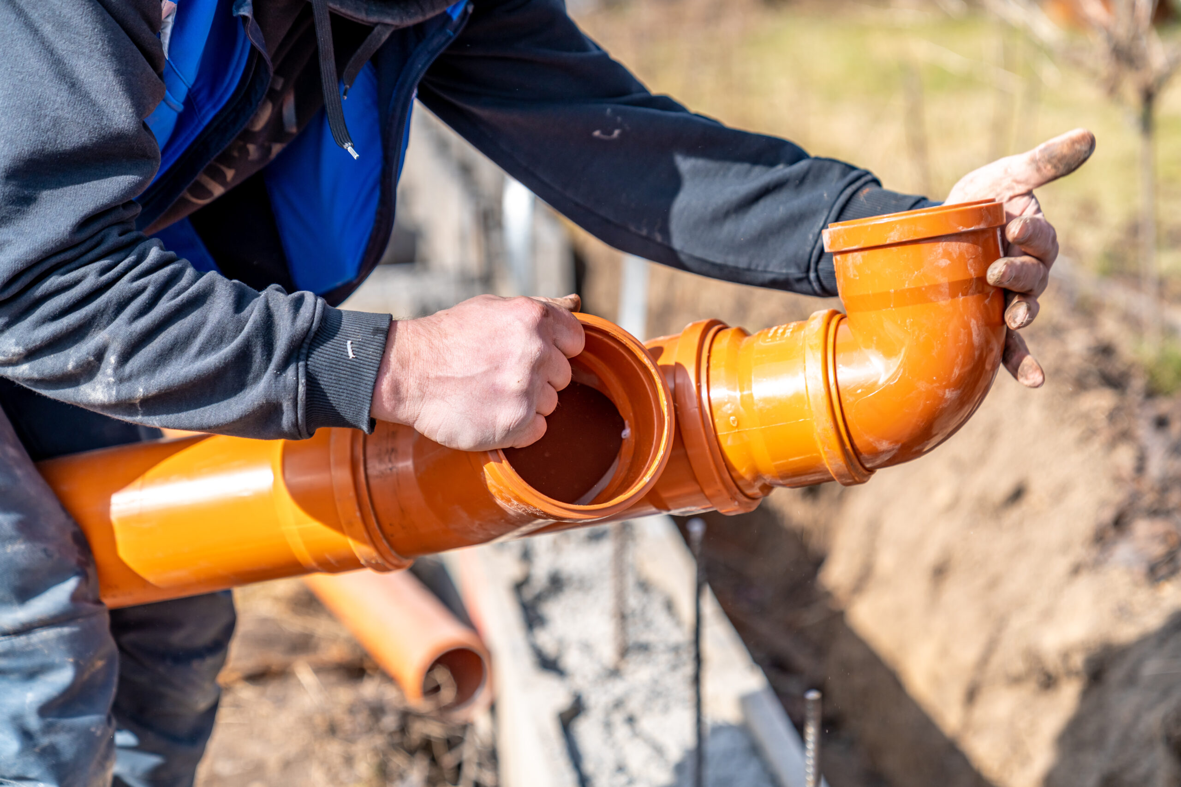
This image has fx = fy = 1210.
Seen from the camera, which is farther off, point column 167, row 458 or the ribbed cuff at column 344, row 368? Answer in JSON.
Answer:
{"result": "point column 167, row 458"}
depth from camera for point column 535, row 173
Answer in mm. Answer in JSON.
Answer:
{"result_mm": 1051}
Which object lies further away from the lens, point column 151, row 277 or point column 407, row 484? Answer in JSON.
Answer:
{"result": "point column 407, row 484"}
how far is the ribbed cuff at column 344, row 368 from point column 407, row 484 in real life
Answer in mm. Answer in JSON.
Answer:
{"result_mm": 168}
